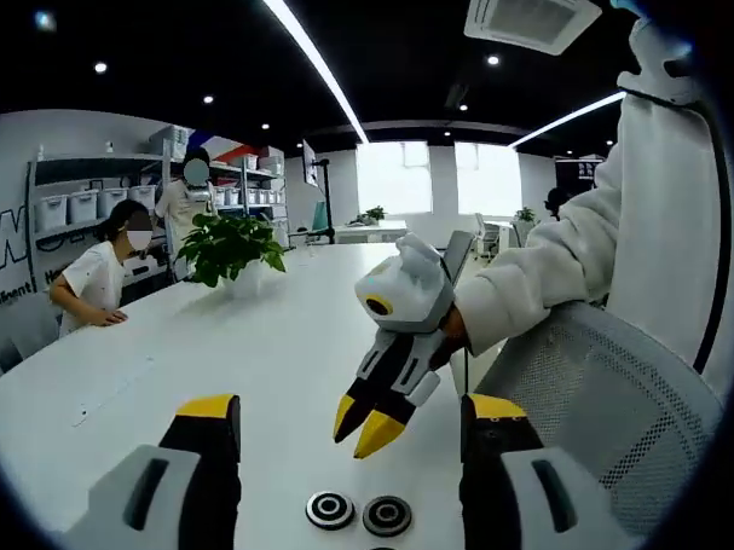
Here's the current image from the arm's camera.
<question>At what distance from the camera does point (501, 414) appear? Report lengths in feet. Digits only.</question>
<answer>0.3</answer>
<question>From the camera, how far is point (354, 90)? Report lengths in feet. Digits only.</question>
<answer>10.7</answer>
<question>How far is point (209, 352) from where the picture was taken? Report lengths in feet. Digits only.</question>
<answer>1.5</answer>
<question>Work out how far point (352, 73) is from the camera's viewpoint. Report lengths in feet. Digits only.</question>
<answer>9.1</answer>
